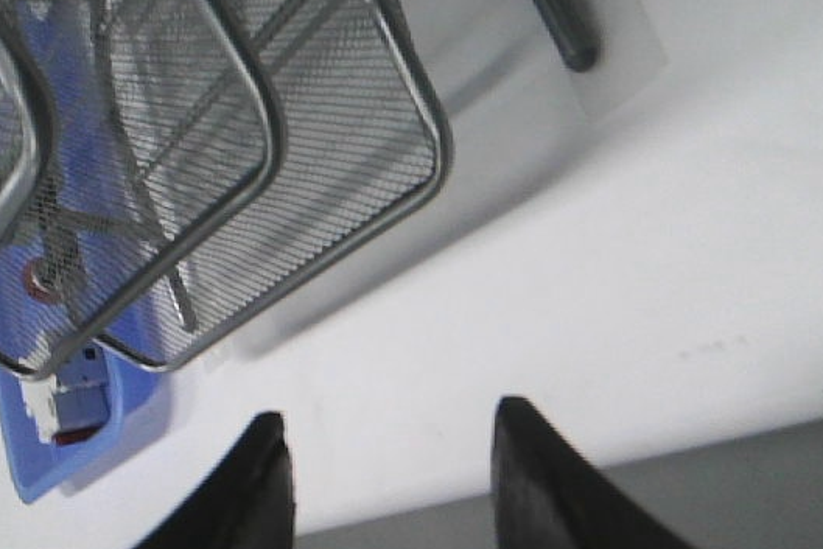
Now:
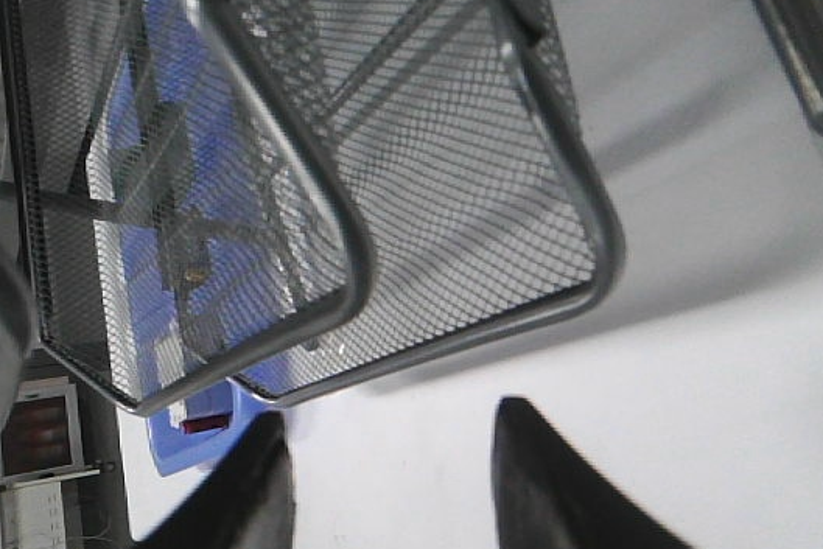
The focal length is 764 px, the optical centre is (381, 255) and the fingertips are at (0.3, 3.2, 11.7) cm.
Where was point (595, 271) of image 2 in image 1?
[434, 164]
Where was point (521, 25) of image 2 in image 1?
out of view
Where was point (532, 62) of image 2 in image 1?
[386, 5]
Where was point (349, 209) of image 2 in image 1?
[267, 87]
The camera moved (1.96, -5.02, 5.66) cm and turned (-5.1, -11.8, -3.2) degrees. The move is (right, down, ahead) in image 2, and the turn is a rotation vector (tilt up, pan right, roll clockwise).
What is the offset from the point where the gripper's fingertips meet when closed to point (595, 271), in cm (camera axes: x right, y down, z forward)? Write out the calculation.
In image 1: (434, 164)
Lens distortion: small
With the camera's turn undone = (434, 164) rotated by (5.1, 11.8, 3.2) degrees = (606, 97)
Shift in y = 97 - 271 = -174 px
Pixels from centre = 97 - 255 = -158 px
Depth = (focal length * move down - pixels from centre * move ahead) / shift = (764 * (-5.02) - (-158) * 5.66) / (-174) = (-3835.28 - (-894.28)) / (-174) = -2941 / (-174) = 16.9 cm
Right of the camera = (x - centre x) * depth / focal length = (595 - 381) * 16.9 / 764 = 4.7 cm
Down from the camera = (y - centre y) * depth / focal length = (271 - 255) * 16.9 / 764 = 0.4 cm
From the fingertips = (right, down, depth) - fingertips = (4.7, 0.4, 16.9) - (0.3, 3.2, 11.7) = (4.4, -2.8, 5.2) cm
Between the fingers? no
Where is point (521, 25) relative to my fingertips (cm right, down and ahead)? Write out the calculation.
In image 1: out of view, so can't triangulate
Depth ≈ 13.9 cm
Right of the camera = (x - centre x) * depth / focal length = (521 - 381) * 13.9 / 764 = 2.5 cm
Down from the camera = (y - centre y) * depth / focal length = (25 - 255) * 13.9 / 764 = -4.2 cm
From the fingertips = (right, down, depth) - fingertips = (2.5, -4.2, 13.9) - (0.3, 3.2, 11.7) = (2.2, -7.4, 2.2) cm
Between the fingers? no
